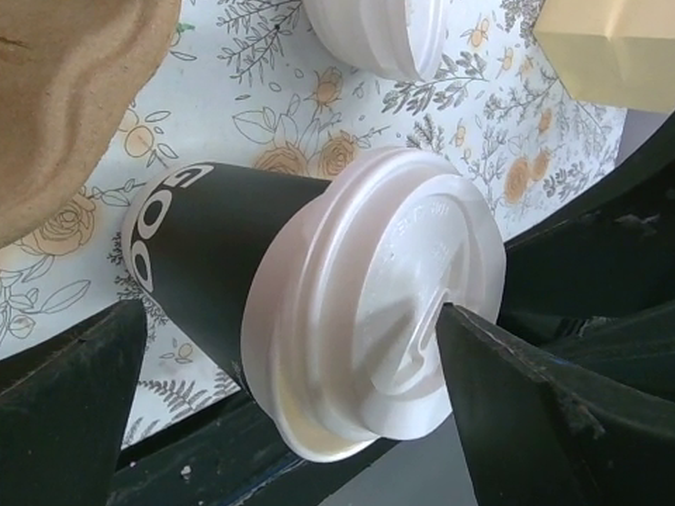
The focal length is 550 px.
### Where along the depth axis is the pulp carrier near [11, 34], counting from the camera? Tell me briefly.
About 12.3 centimeters from the camera.

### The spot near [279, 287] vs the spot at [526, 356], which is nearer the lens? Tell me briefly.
The nearer one is the spot at [526, 356].

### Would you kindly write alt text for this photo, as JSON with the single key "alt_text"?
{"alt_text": "A black paper cup with a white lid between dark gripper fingers, above a floral-patterned surface."}

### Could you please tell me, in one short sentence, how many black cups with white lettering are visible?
There is one black cup with white lettering.

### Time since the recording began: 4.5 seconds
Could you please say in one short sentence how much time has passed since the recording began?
4.5 seconds have passed since the recording began.

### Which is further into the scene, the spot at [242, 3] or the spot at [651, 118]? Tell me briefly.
I think the spot at [651, 118].

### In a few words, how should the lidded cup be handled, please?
Keep upright, grip gently.

